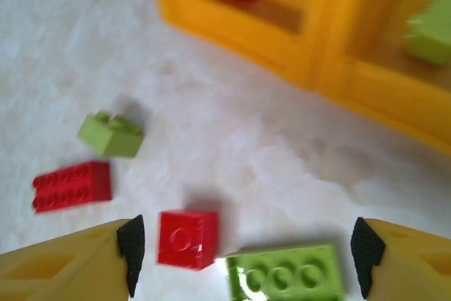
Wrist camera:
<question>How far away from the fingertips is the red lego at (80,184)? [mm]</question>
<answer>185 mm</answer>
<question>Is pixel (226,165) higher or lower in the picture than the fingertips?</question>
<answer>higher</answer>
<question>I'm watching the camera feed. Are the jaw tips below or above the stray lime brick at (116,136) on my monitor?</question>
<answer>below</answer>
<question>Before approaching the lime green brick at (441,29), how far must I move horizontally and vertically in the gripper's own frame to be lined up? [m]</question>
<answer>0.089 m to the right / 0.051 m up</answer>
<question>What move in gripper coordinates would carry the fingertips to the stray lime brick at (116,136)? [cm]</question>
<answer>9.1 cm to the left / 3.0 cm down / 11.7 cm forward</answer>
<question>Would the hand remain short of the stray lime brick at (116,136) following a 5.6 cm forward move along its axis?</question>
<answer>yes</answer>
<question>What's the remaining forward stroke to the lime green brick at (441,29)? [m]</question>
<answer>0.071 m</answer>
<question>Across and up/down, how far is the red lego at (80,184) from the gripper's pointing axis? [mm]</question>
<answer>126 mm to the left / 71 mm down</answer>
